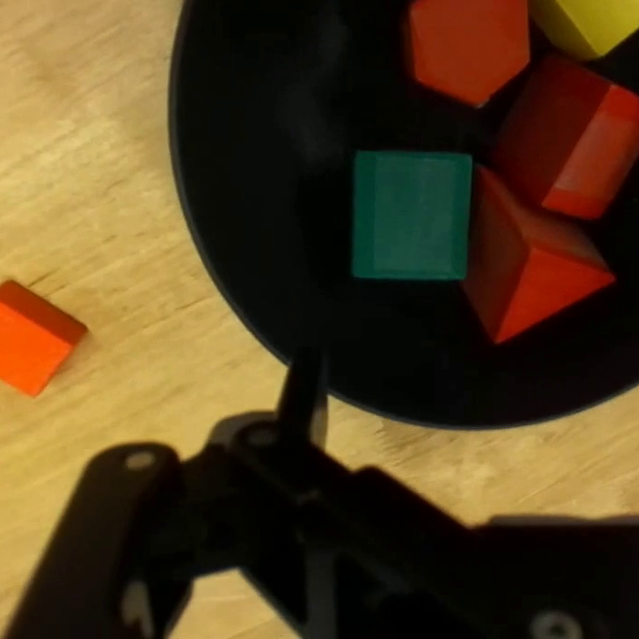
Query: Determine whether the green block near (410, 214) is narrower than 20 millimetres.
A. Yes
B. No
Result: B.
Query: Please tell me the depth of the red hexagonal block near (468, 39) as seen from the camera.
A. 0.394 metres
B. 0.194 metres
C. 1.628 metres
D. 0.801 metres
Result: B.
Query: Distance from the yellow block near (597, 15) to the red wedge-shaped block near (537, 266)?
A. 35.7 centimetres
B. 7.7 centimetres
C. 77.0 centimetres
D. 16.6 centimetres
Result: B.
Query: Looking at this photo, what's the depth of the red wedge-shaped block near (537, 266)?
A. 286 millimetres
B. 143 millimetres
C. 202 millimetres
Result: C.
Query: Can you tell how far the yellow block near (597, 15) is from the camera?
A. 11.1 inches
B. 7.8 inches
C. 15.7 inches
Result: B.
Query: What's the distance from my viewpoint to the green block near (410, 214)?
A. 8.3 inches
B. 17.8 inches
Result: A.
